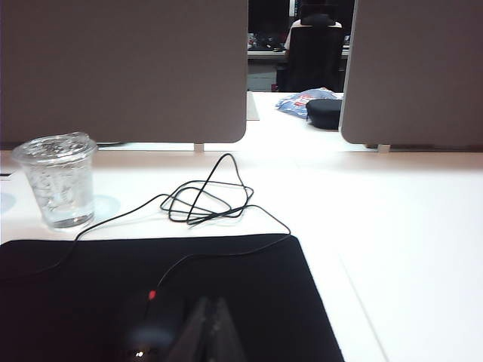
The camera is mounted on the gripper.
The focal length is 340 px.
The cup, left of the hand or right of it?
left

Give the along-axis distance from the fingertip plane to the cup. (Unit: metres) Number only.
0.290

